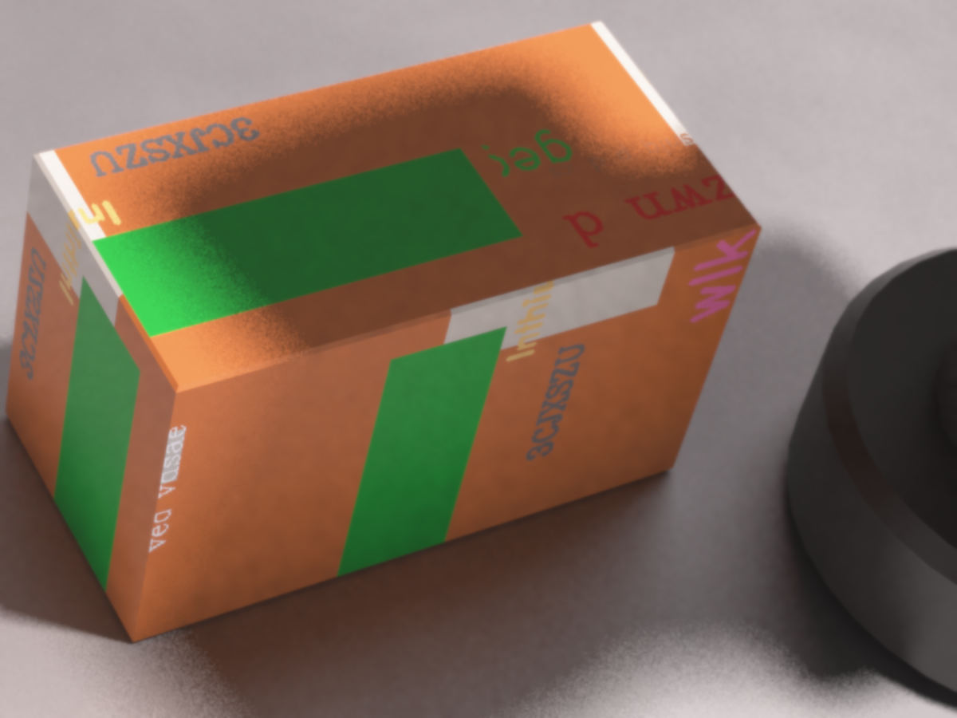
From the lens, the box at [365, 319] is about 52 cm away.
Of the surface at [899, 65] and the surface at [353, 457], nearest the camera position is the surface at [353, 457].
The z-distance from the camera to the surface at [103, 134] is 64 cm.
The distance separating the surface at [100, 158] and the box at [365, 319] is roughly 6 cm.
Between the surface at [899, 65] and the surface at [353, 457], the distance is 23 cm.
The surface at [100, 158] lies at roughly 53 cm from the camera.
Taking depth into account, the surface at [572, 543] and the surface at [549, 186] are 8 cm apart.
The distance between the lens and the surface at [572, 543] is 59 cm.
